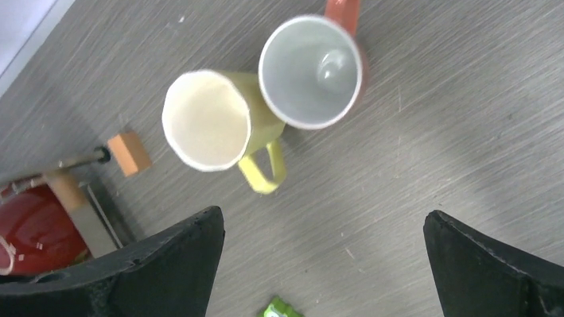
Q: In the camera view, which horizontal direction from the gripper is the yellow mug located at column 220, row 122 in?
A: Left.
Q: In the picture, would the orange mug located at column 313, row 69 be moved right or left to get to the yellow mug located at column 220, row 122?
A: Left.
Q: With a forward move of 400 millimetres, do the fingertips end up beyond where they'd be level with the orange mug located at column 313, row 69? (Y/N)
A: Y.
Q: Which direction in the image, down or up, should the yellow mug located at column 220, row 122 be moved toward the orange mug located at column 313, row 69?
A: Up.
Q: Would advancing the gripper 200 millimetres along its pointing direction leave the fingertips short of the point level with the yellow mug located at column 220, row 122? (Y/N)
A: N.
